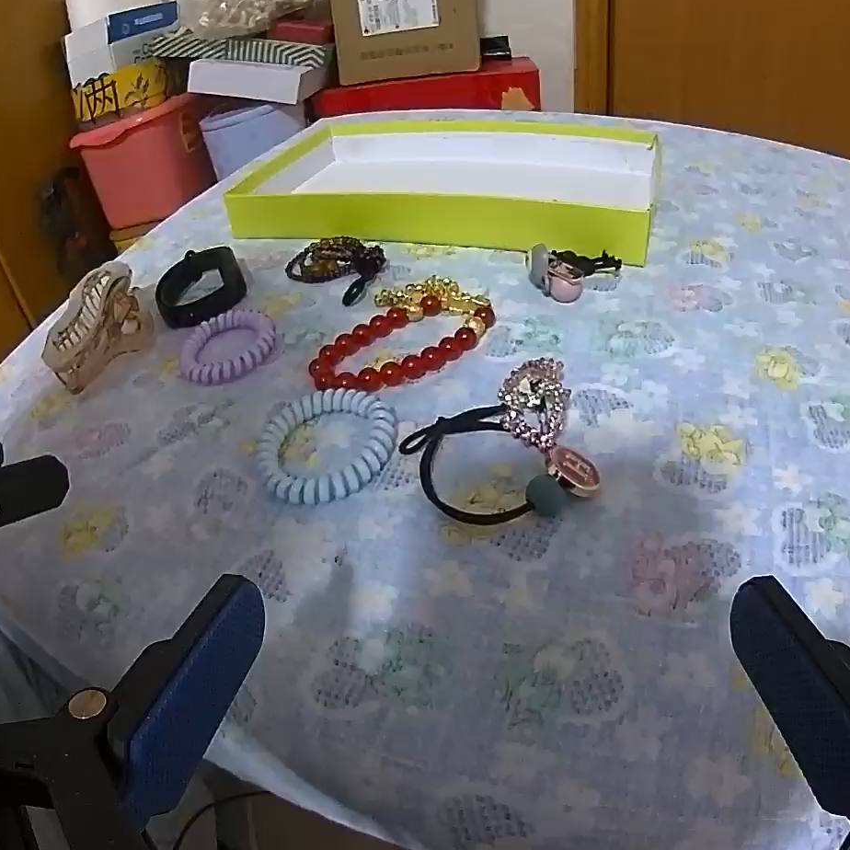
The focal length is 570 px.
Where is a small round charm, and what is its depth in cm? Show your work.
Position in the image: (570, 466)
Endpoints: (551, 450), (597, 490)
Size in pixels = sqrt((597 - 551)^2 + (490 - 450)^2) = 61 px
Actual size ≈ 2.0 cm
Distance from the camera = focal length * actual size / size in pixels = 570 * 2.0 / 61 = 18.7 cm
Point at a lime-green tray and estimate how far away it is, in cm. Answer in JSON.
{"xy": [386, 167], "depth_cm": 41.7}
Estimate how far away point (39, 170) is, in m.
0.651
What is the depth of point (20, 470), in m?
0.138
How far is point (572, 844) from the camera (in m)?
0.107
